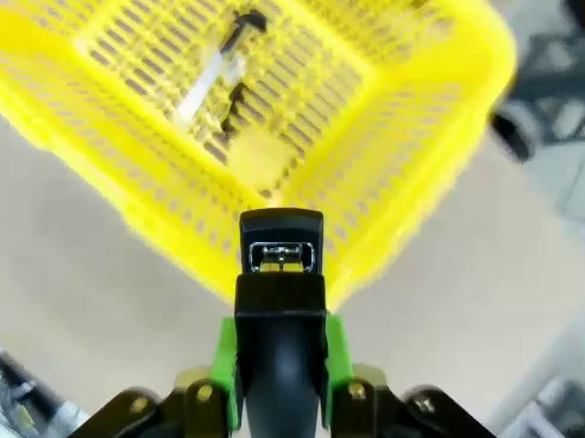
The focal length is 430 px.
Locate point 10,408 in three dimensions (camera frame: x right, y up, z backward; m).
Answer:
(-0.501, -0.346, -0.604)

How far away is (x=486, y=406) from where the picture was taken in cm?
54.6

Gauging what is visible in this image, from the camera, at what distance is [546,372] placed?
1.645m

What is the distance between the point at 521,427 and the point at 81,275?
205.8 centimetres

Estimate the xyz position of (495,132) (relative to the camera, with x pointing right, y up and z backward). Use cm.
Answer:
(67.3, 28.3, -130.5)

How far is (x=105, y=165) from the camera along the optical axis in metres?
0.258

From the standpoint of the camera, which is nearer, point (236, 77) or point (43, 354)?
point (236, 77)

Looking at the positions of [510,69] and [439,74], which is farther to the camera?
[439,74]

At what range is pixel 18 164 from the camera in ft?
1.352

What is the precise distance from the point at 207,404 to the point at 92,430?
1.11 inches

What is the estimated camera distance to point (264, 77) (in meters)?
0.421

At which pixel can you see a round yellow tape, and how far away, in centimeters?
[255, 156], 43.4 centimeters

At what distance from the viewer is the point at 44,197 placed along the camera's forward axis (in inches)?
16.65

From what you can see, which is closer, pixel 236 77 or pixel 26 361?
pixel 236 77

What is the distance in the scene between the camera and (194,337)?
0.472 meters

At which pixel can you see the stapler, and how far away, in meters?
(280, 354), 0.120 meters

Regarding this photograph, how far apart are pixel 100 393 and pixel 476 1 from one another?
22.26 inches

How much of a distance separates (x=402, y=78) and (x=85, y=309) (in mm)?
422

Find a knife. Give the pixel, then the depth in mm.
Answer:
[219,65], 411 mm

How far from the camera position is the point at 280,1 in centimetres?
40.7
